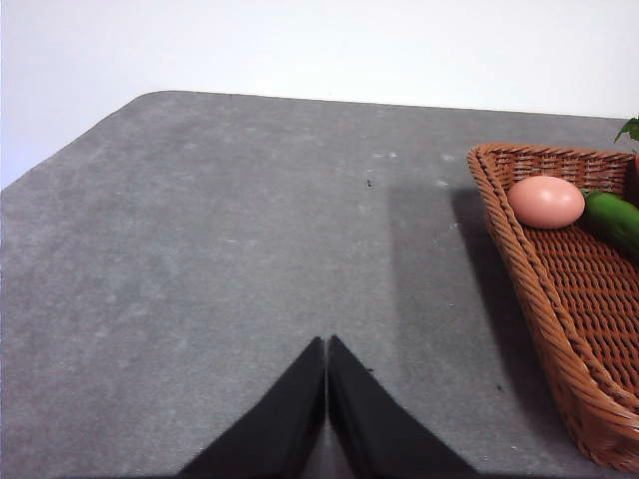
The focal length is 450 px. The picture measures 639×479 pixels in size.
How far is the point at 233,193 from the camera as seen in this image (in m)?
0.44

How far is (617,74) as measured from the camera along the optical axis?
2.218ft

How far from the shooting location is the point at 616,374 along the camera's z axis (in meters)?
0.26

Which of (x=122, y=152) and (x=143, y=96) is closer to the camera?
(x=122, y=152)

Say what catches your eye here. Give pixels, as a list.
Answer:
- basket (560,299)

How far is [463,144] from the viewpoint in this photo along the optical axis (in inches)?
22.96

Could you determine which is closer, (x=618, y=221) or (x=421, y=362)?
(x=421, y=362)

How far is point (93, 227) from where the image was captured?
0.38 metres

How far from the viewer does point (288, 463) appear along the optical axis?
7.2 centimetres

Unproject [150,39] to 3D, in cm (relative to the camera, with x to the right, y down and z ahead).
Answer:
(-26.3, -29.9, 67.8)

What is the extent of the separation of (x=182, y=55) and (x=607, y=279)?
633mm

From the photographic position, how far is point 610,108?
704 millimetres

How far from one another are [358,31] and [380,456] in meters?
0.68

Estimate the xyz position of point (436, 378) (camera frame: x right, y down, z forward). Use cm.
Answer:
(6.3, 8.0, 26.2)

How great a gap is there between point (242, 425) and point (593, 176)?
0.43m

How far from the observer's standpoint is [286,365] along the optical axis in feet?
0.87

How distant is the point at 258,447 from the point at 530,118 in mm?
722

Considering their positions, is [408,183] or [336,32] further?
[336,32]
